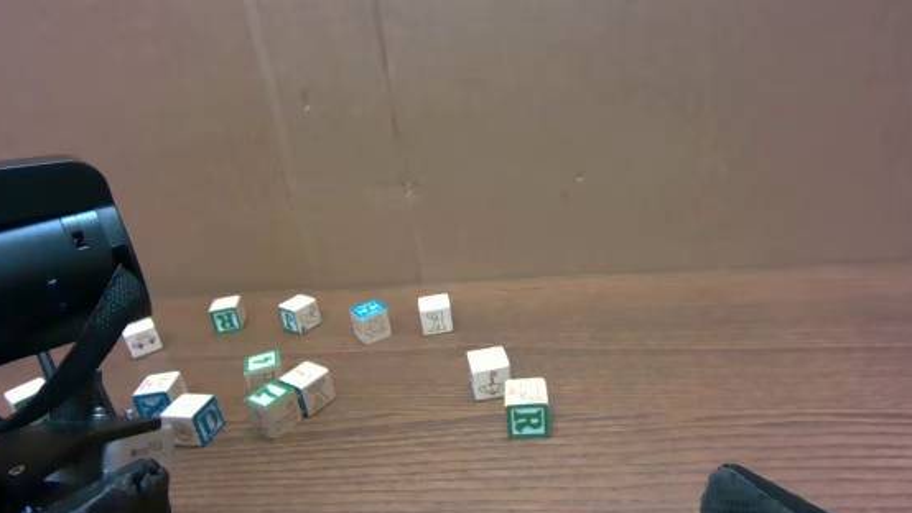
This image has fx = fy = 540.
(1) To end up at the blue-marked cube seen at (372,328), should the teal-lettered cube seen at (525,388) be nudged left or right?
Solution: left
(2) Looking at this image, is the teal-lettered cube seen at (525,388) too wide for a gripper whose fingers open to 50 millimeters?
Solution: no
